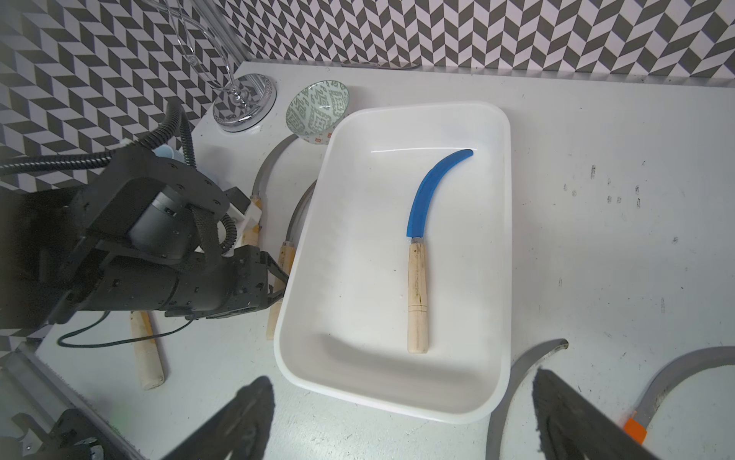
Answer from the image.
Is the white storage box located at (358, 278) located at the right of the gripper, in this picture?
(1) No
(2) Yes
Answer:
(1) No
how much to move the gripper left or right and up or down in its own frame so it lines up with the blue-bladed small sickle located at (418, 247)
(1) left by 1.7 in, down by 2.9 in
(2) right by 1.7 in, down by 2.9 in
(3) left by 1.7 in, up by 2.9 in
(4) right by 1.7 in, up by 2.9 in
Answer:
(2) right by 1.7 in, down by 2.9 in
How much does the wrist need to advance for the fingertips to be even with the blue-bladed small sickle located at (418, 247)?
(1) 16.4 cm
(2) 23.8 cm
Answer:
(2) 23.8 cm
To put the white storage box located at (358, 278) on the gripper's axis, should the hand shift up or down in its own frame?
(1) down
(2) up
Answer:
(1) down
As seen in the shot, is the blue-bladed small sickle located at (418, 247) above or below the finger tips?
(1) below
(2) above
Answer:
(2) above
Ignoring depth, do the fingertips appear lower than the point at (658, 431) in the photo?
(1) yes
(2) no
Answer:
(2) no
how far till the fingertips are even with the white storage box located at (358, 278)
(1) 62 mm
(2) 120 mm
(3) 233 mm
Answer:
(3) 233 mm
